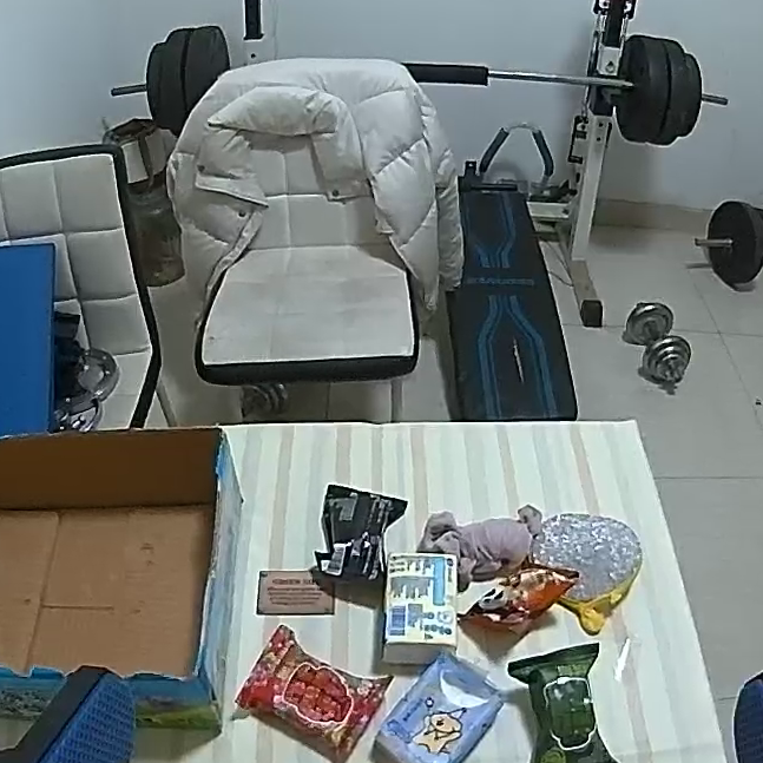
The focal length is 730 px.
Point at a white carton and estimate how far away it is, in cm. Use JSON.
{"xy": [422, 609], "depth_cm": 61.0}
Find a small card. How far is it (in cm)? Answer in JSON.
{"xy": [296, 591], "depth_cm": 66.2}
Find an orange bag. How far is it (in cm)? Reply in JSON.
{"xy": [514, 597], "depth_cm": 61.0}
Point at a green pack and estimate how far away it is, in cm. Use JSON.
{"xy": [566, 723], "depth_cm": 54.6}
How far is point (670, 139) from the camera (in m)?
1.762
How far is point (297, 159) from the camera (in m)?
1.408
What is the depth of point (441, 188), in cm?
146.0
